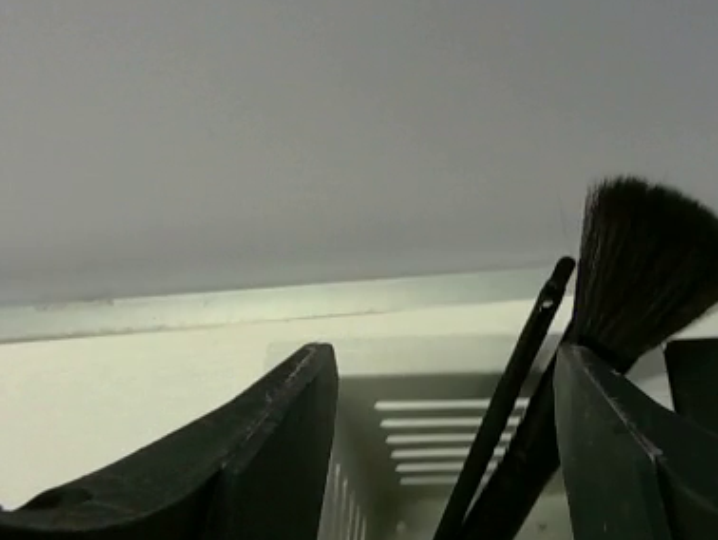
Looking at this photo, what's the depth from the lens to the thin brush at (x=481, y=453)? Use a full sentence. The z-distance from the camera to the thin brush at (x=481, y=453) is 18.7 centimetres.
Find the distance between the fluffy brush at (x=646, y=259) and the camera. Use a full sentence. The image puts the fluffy brush at (x=646, y=259) at a depth of 16.1 centimetres.
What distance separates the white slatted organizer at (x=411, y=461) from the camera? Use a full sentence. The camera sees the white slatted organizer at (x=411, y=461) at a depth of 24.9 centimetres.
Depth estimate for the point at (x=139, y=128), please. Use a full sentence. Judging by eye, the point at (x=139, y=128) is 31.7 centimetres from the camera.
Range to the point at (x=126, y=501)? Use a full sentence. The scene depth at the point at (x=126, y=501) is 7.5 centimetres.
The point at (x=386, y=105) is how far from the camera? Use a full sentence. The estimated depth of the point at (x=386, y=105) from the camera is 30.1 centimetres.
